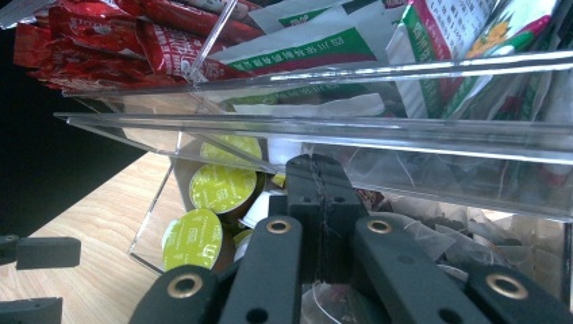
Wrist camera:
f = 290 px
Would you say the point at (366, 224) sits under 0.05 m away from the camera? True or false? False.
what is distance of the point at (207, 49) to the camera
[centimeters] Roughly 12.2 cm.
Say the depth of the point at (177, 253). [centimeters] Somewhere near 20.3 cm.
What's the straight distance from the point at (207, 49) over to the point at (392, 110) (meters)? They're about 0.082 m apart.
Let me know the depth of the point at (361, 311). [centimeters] Roughly 6.8 cm from the viewpoint.
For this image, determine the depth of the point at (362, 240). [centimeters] About 6.7 cm from the camera.
